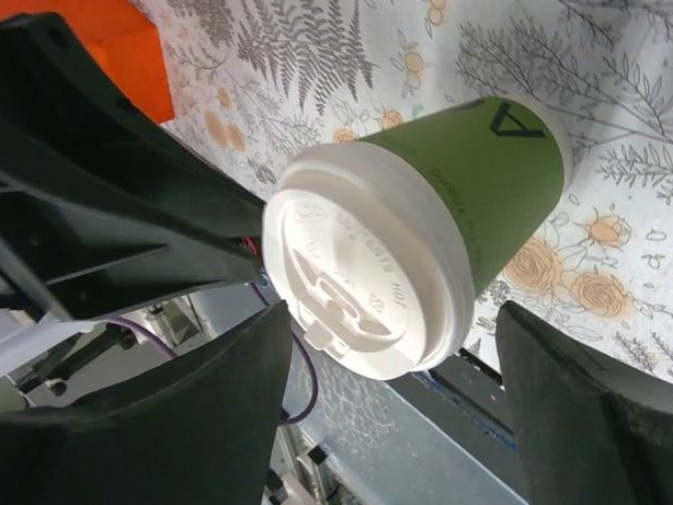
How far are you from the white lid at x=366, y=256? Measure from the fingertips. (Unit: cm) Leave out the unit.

1.8

